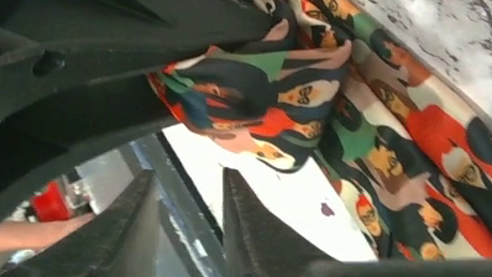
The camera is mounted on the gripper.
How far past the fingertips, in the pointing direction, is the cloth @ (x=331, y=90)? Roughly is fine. 2 centimetres.
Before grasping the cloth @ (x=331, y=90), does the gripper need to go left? No.
